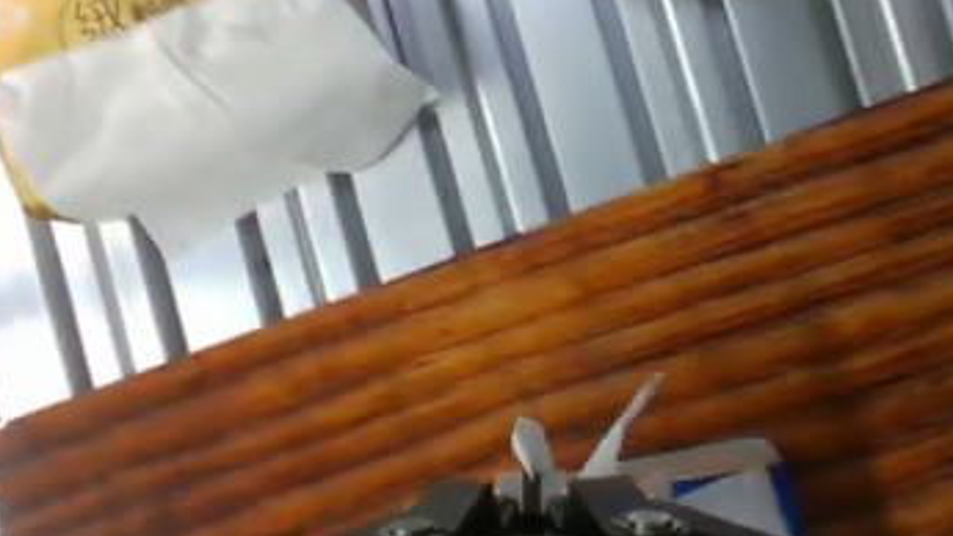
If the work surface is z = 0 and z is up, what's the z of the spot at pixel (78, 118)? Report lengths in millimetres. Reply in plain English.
It's 60 mm up.
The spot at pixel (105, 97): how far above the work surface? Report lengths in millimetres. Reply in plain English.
Its height is 61 mm.
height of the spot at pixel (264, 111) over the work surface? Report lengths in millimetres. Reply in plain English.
It's 54 mm up.
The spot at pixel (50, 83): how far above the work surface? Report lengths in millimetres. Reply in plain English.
Its height is 61 mm.
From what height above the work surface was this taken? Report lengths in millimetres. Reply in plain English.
It's 482 mm up.
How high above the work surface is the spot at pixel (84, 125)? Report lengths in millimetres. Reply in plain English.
It's 59 mm up.
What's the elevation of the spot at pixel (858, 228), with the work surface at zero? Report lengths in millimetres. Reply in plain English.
Its height is 0 mm.
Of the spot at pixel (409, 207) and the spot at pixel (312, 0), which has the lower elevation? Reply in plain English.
The spot at pixel (409, 207) is lower.
